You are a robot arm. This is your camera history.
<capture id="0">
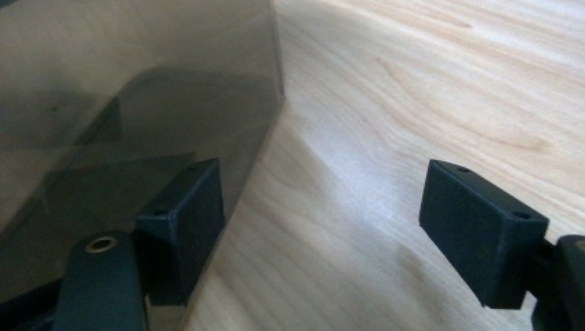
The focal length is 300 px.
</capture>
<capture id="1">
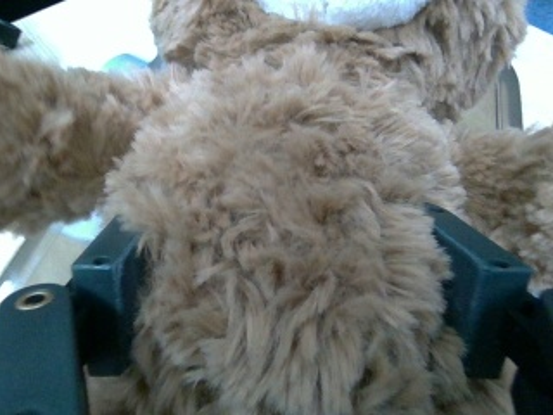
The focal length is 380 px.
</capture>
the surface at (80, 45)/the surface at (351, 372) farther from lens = the surface at (80, 45)
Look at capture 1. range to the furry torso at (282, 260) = 74 mm
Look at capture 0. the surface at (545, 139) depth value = 138 mm
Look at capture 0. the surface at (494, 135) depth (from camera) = 143 mm
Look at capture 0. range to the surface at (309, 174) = 150 mm
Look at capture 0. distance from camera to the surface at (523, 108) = 149 mm
